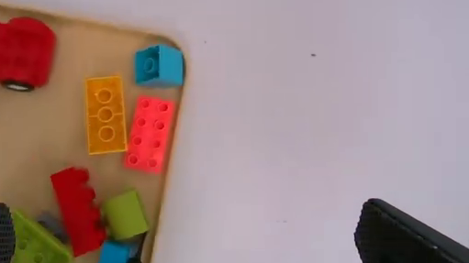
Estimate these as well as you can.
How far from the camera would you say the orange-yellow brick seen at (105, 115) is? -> approx. 301 millimetres
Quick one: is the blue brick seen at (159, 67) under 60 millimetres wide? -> yes
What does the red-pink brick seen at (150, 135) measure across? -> approx. 34 millimetres
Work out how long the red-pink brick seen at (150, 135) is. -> approx. 65 millimetres
